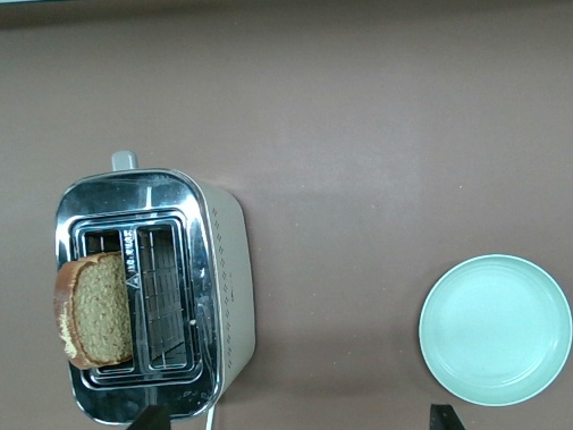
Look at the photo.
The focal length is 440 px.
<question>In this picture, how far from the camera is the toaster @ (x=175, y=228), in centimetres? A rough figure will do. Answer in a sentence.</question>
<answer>The camera sees the toaster @ (x=175, y=228) at a depth of 42 centimetres.</answer>
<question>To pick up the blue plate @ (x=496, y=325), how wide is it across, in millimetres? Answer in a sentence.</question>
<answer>The true width of the blue plate @ (x=496, y=325) is 199 millimetres.</answer>
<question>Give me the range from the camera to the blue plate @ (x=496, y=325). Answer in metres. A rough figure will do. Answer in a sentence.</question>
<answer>The depth of the blue plate @ (x=496, y=325) is 0.59 metres.</answer>
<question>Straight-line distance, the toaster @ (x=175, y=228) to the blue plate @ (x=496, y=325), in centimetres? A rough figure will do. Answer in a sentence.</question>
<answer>The direct distance between the toaster @ (x=175, y=228) and the blue plate @ (x=496, y=325) works out to 42 centimetres.</answer>
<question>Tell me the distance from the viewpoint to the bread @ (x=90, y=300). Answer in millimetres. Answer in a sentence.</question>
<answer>Seen from the camera, the bread @ (x=90, y=300) lies at a depth of 397 millimetres.</answer>
